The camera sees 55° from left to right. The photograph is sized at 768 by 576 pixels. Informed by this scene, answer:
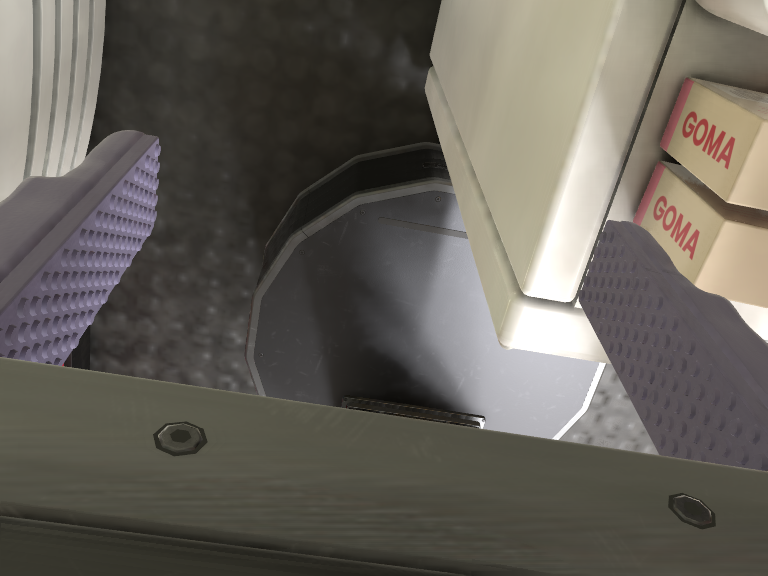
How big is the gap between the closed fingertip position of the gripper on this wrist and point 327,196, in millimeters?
970

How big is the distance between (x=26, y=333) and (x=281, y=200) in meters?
1.232

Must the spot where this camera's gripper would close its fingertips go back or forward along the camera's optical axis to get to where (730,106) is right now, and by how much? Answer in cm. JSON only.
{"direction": "forward", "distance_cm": 16.4}

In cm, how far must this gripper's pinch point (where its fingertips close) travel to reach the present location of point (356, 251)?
91.2

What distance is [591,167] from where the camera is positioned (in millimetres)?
424

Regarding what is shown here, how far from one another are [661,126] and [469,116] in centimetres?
34.3

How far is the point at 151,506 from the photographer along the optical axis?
60 mm

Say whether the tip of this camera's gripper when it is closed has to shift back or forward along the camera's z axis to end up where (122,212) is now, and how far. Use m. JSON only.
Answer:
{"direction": "back", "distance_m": 0.033}

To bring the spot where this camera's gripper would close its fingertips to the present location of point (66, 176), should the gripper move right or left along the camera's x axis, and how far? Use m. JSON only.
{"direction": "left", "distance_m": 0.060}

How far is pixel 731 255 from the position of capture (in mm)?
352

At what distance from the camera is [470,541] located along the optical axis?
6.4 cm

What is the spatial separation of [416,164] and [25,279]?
1043 millimetres

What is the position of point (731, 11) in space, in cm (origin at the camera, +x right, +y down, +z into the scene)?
(15.9, -12.7, 33.6)

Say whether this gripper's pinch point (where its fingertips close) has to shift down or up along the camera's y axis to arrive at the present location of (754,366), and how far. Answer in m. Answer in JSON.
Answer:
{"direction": "down", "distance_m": 0.030}

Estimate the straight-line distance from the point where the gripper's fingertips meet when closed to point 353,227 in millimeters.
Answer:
896

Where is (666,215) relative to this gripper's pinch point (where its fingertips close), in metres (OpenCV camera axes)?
(0.154, -0.023, 0.214)

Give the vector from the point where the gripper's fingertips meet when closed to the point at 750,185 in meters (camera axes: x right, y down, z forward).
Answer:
(0.168, -0.030, 0.150)

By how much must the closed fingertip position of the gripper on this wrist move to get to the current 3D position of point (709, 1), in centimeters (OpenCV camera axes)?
(15.9, -12.2, 17.1)

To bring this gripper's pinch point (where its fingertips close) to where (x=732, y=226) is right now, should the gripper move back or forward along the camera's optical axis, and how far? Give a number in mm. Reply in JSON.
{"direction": "forward", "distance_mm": 160}

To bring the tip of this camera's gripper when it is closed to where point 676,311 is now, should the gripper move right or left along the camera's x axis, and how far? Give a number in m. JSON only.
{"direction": "right", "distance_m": 0.058}
